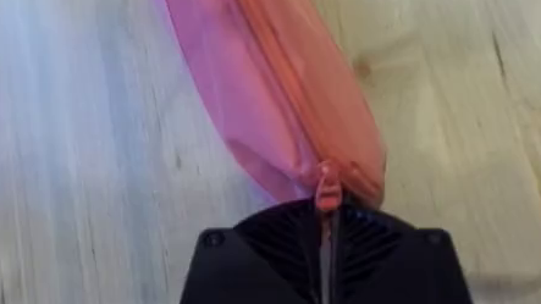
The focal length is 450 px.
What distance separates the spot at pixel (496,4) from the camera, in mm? 271
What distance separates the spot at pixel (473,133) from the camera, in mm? 261
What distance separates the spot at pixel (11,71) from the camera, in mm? 323
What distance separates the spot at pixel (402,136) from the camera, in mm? 269
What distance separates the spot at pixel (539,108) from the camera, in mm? 256
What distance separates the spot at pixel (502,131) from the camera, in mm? 258
